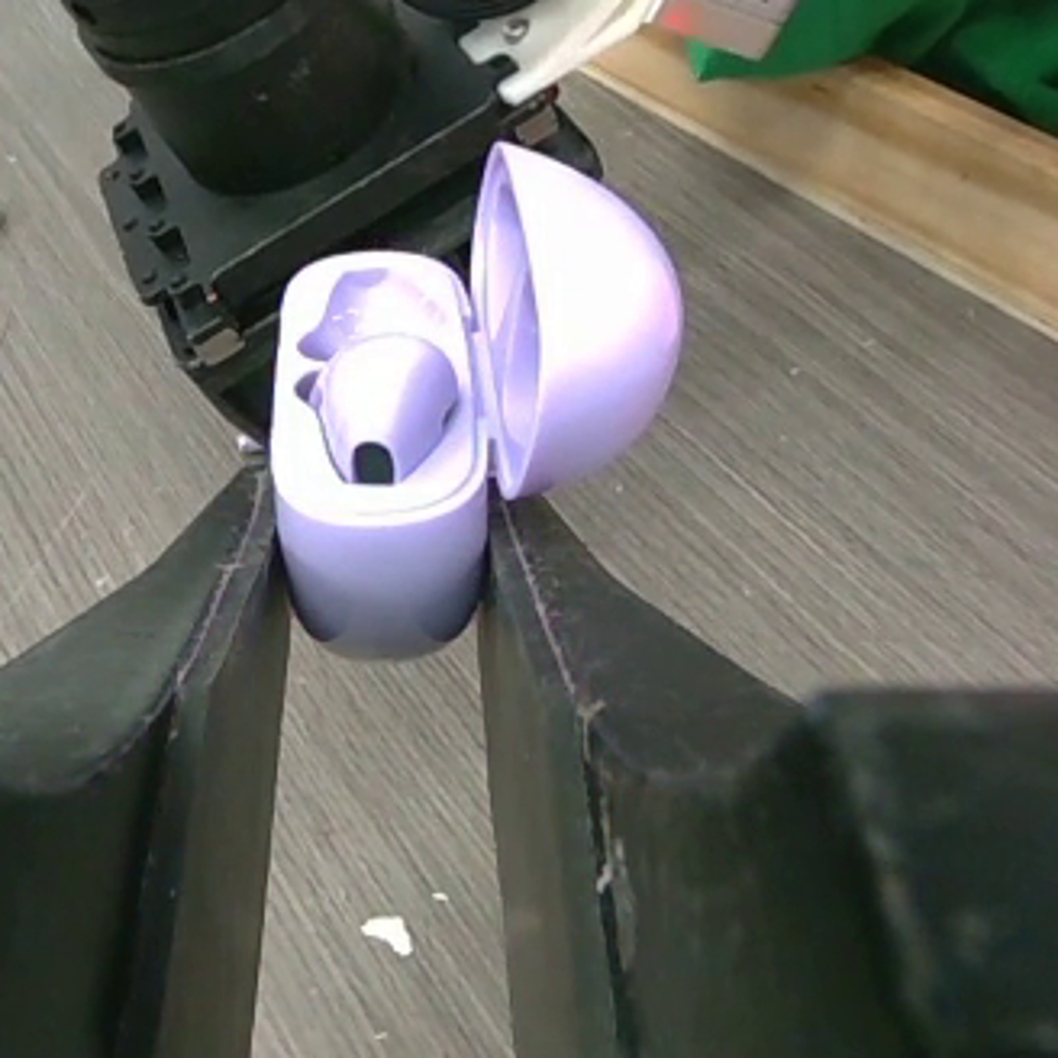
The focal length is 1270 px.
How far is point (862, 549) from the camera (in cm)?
32.0
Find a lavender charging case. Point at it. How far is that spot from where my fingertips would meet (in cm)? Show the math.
Where the fingertips would meet: pixel (383, 498), depth ≈ 14.9 cm
Lavender charging case: pixel (430, 388), depth ≈ 11.7 cm
Ahead = object depth − fingertip depth = 11.7 − 14.9 = -3.2 cm
Right of the fingertips ≈ 0.5 cm
Down from the fingertips ≈ -1.4 cm
Distance = √(ahead² + right² + down²) = √((-3.2)² + 0.5² + (-1.4)²) = 3.5 cm
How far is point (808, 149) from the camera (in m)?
0.42
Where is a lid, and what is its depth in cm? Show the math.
Position in the image: (572, 282)
Edges: (557, 164), (600, 467)
Size in pixels = √((600 − 557)² + (467 − 164)²) = 306 px
Actual size ≈ 3.0 cm
Distance from the camera = focal length × actual size ÷ size in pixels = 1270 × 3.0 ÷ 306 = 12.5 cm
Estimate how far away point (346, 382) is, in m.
0.12
